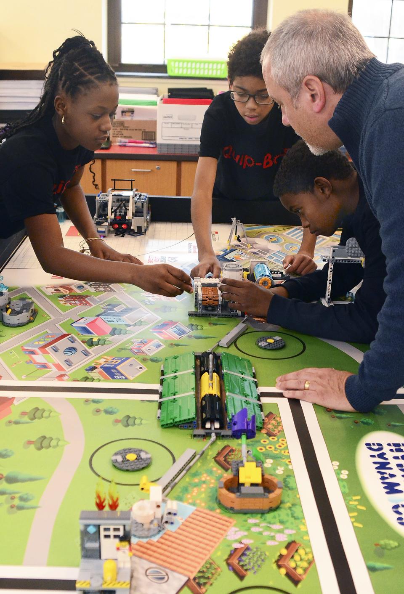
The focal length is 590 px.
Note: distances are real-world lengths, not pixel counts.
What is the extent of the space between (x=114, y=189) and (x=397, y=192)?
5.03ft

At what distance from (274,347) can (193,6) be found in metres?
3.35

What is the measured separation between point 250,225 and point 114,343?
3.38 ft

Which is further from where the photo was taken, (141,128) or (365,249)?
(141,128)

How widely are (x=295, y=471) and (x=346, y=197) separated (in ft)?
2.58

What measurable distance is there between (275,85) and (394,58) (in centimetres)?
360

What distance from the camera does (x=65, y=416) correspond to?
1090 millimetres

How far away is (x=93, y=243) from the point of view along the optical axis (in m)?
1.84

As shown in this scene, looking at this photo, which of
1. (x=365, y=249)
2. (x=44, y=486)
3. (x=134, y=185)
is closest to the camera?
(x=44, y=486)

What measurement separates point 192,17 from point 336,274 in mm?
3004

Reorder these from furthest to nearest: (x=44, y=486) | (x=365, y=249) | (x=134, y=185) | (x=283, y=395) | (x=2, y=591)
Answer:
(x=134, y=185)
(x=365, y=249)
(x=283, y=395)
(x=44, y=486)
(x=2, y=591)

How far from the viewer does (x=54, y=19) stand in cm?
382

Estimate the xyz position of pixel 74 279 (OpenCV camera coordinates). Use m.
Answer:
(-0.34, -0.05, 1.57)

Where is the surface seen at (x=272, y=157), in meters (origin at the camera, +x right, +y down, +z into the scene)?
(0.25, -0.49, 2.06)

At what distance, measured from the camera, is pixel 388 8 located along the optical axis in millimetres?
4070

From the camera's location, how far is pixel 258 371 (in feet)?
4.23

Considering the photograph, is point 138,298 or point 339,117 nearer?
point 339,117

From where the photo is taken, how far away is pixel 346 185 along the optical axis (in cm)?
150

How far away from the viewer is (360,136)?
3.21 feet

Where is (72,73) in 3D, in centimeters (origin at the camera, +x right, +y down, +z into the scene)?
(-33, -57, 151)

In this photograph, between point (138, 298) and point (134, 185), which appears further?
point (134, 185)

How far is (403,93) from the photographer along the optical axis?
0.90 metres

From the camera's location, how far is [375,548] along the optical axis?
2.68 ft
